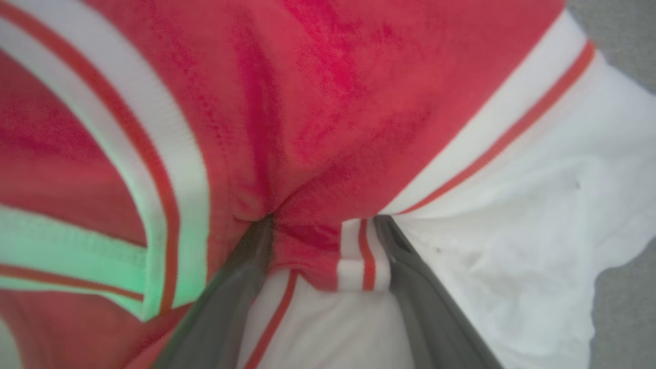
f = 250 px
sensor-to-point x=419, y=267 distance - 77 mm
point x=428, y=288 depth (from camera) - 71 mm
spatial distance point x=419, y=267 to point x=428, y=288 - 7 mm
